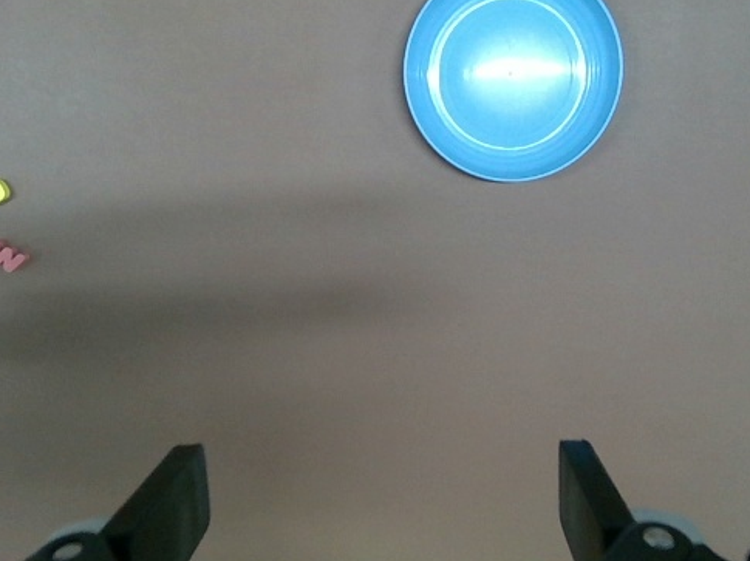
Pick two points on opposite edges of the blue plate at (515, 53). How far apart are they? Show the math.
Actual span ~ 19.4 cm
Edges: (404, 70), (622, 70)
Apparent span = 622 - 404 = 218 px
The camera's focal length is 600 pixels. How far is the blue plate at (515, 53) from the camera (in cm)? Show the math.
Depth = focal length * actual span / apparent span = 600 * 19.4 / 218 = 53.4 cm
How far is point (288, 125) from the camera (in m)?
0.570
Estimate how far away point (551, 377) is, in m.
0.611
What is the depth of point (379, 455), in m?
0.630
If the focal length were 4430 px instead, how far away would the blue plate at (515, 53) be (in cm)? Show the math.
Depth = focal length * actual span / apparent span = 4430 * 19.4 / 218 = 394.2 cm
